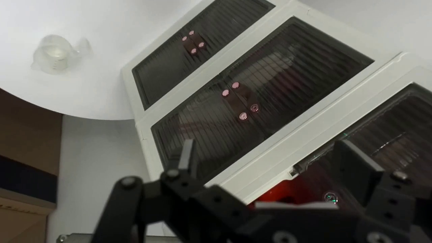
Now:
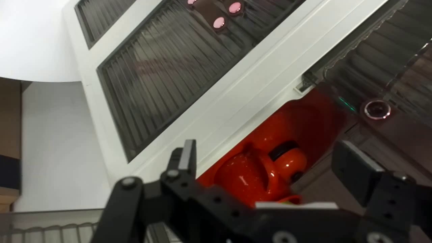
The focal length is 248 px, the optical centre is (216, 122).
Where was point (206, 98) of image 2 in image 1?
[231, 168]
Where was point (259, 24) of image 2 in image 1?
[268, 125]
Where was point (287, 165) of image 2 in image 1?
hidden
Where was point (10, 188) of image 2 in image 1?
[49, 202]
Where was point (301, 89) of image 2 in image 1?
[291, 174]
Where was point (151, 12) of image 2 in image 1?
[195, 92]
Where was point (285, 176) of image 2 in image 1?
hidden
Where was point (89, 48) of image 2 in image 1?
[145, 108]
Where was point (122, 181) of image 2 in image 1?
on the gripper
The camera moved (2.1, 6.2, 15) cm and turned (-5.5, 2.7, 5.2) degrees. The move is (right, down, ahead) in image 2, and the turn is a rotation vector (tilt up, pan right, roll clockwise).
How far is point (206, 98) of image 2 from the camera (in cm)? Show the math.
In image 1: (231, 168)
Lens distortion: small
With the camera's turn undone = (231, 168) rotated by (5.5, -2.7, -5.2) degrees = (222, 143)
Parallax in y = 143 - 98 = 45 px
Pixels from centre = 143 - 122 = 21 px
Depth = (focal length * move down - pixels from centre * move ahead) / parallax = (248 * 6.2 - 21 * 15) / 45 = (1537.6 - 315) / 45 = 1222.6 / 45 = 27.2 cm
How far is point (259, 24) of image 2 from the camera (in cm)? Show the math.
In image 1: (268, 125)
Lens distortion: small
With the camera's turn undone = (268, 125) rotated by (5.5, -2.7, -5.2) degrees = (255, 97)
Parallax in y = 97 - 24 = 73 px
Pixels from centre = 97 - 122 = -25 px
Depth = (focal length * move down - pixels from centre * move ahead) / parallax = (248 * 6.2 - (-25) * 15) / 73 = (1537.6 - (-375)) / 73 = 1912.6 / 73 = 26.2 cm
